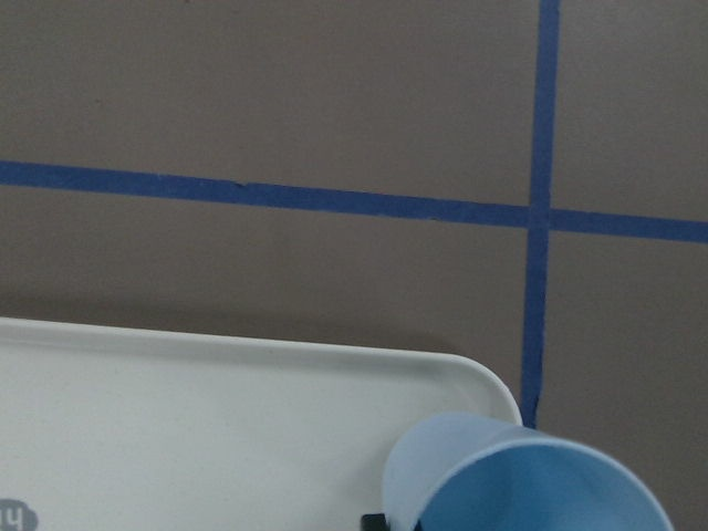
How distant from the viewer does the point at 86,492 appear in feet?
0.66

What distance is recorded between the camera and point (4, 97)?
21.2 cm

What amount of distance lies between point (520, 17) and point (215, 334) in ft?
0.65

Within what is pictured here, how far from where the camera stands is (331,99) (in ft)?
0.74

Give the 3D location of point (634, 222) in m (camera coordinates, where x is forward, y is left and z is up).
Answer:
(0.238, -0.129, 0.021)

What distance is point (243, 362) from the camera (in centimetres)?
21.1

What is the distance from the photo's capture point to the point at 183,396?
0.21m

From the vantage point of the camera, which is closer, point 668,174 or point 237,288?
point 237,288

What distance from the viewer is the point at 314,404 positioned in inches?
8.42

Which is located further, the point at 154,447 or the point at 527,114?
the point at 527,114

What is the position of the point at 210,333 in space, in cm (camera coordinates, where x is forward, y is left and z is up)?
(21.4, 6.0, -2.7)

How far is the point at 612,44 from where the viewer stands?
243 millimetres

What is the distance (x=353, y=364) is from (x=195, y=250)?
8.2 cm

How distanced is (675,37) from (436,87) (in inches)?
4.82

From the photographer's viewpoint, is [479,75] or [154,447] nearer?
[154,447]

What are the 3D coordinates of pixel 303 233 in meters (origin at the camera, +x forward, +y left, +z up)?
(0.221, 0.022, 0.015)

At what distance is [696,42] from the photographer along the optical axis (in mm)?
247

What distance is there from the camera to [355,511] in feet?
0.70

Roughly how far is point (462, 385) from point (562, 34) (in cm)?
16.9

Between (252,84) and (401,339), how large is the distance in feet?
0.42

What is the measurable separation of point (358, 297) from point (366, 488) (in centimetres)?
8.0
